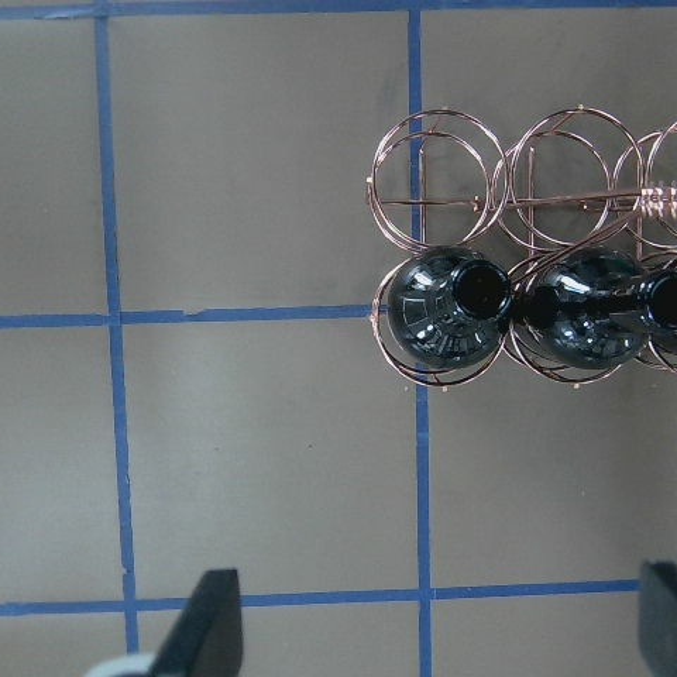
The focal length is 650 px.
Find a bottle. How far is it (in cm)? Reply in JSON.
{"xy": [450, 296], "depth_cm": 27.6}
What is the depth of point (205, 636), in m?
0.118
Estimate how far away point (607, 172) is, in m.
0.518
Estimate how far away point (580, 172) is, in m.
0.524
